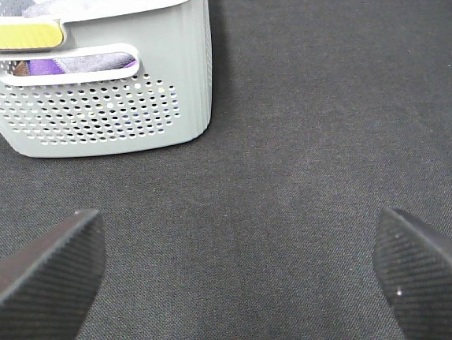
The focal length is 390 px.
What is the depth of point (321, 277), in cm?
34.2
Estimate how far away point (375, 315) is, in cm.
32.2
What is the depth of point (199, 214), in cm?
38.2
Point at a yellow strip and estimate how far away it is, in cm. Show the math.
Location: (20, 35)
Opposite edges: (25, 23), (27, 49)
Size in the image = sqrt((27 - 25)^2 + (49 - 23)^2) = 26 px
Actual size ≈ 1.9 cm
Distance from the camera = focal length * actual size / size in the image = 390 * 1.9 / 26 = 28.5 cm
